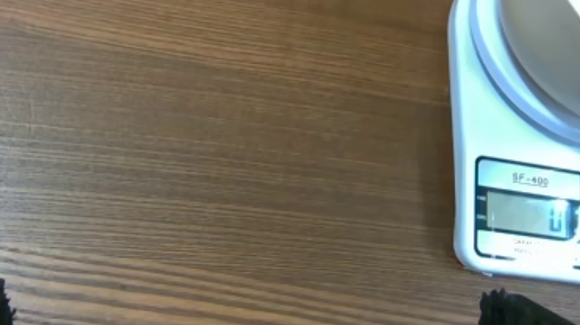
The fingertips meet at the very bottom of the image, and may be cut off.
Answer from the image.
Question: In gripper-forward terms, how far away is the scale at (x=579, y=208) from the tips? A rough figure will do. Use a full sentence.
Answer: Depth-wise, along the approach, the scale at (x=579, y=208) lies in front of the fingers by 168 mm.

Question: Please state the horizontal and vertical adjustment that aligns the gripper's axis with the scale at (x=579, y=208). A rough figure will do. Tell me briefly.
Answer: You'd move 181 mm right and 89 mm down.

